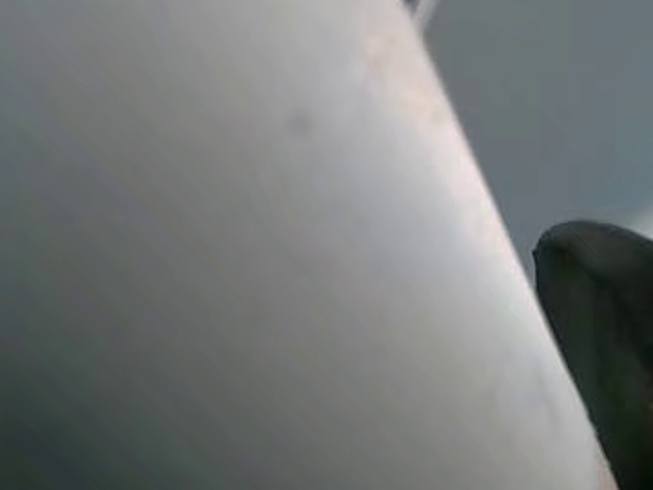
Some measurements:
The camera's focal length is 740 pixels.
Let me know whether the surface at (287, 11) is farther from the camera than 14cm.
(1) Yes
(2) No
(2) No
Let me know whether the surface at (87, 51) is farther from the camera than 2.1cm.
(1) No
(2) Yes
(2) Yes
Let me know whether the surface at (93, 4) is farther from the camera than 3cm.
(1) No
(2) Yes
(2) Yes
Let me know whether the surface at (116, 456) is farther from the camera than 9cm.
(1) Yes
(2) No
(2) No
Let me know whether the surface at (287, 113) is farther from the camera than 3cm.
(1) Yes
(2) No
(1) Yes
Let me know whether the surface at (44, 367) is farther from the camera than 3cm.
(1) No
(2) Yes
(2) Yes
